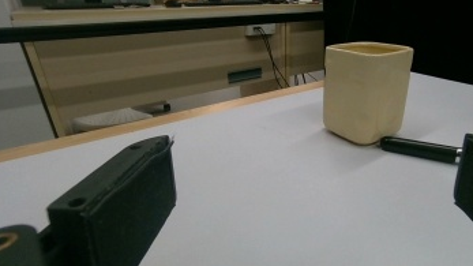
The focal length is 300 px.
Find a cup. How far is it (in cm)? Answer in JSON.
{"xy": [367, 77], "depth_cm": 31.5}
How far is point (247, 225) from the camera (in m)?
0.235
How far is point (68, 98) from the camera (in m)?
1.213
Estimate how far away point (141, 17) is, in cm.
112.2
